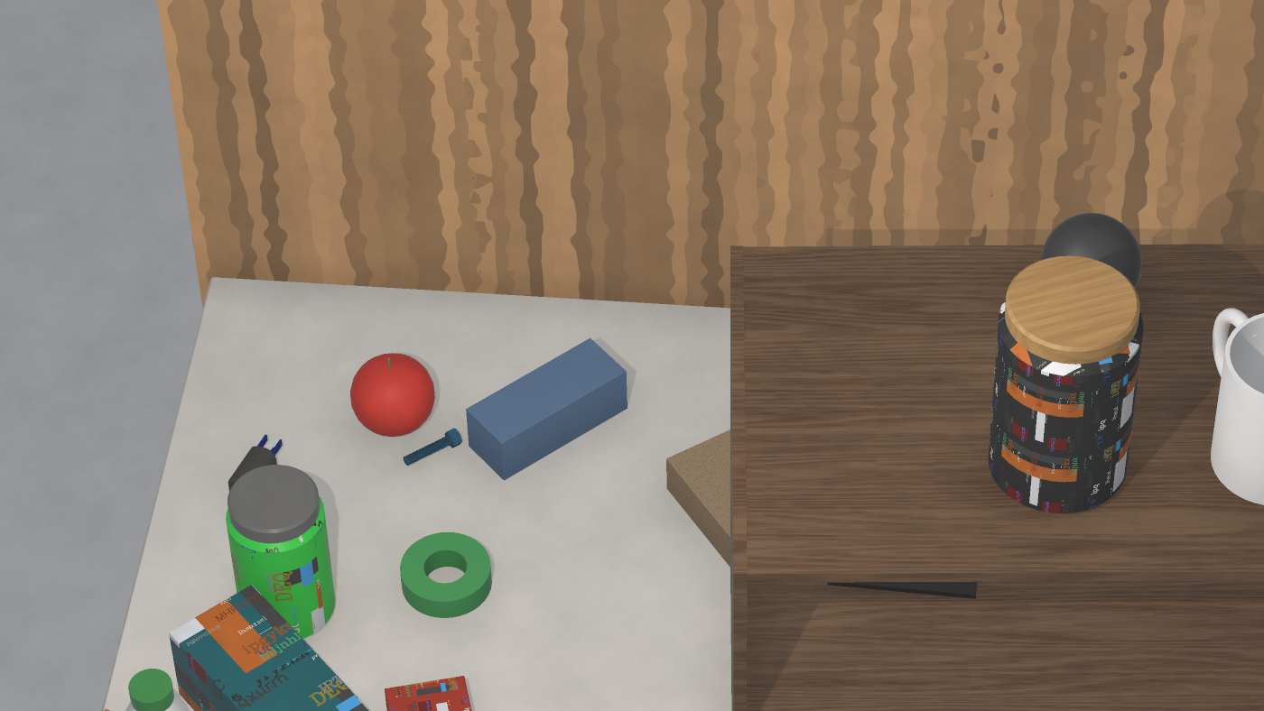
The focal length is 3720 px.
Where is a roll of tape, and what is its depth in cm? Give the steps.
Pixel: (450, 593)
Opposite edges: (401, 575), (490, 575)
Apparent size = 490 - 401 = 89 px
True size: about 6.6 cm
Depth = focal length * true size / apparent size = 3720 * 6.6 / 89 = 275.9 cm
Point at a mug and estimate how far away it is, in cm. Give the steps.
Pixel: (1240, 404)
Opposite edges: (1237, 309), (1237, 494)
Apparent size = 494 - 309 = 185 px
True size: about 11.7 cm
Depth = focal length * true size / apparent size = 3720 * 11.7 / 185 = 235.3 cm
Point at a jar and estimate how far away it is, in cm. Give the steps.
Pixel: (1064, 384)
Opposite edges: (1056, 513), (1076, 256)
Apparent size = sqrt((1076 - 1056)^2 + (513 - 256)^2) = 258 px
True size: about 16.7 cm
Depth = focal length * true size / apparent size = 3720 * 16.7 / 258 = 240.8 cm
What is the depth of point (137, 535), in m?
3.652
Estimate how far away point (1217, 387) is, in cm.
242.2
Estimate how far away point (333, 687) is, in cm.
260.9
